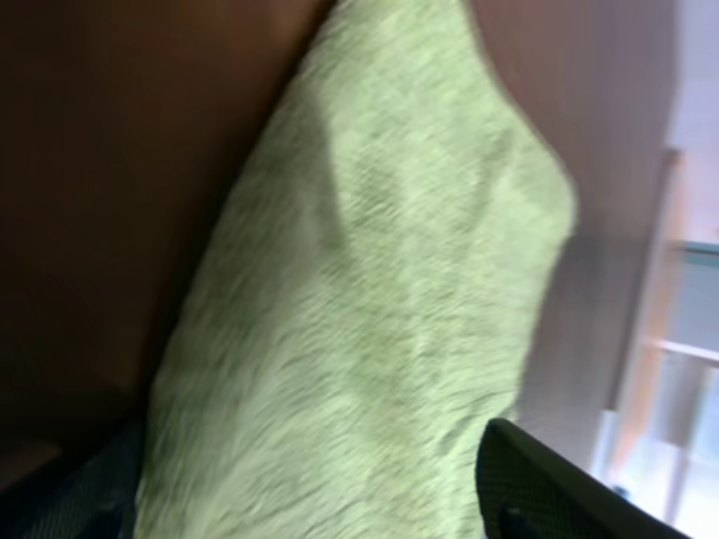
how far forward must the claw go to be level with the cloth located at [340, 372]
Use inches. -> 1.9 inches.
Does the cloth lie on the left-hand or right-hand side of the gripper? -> Right.
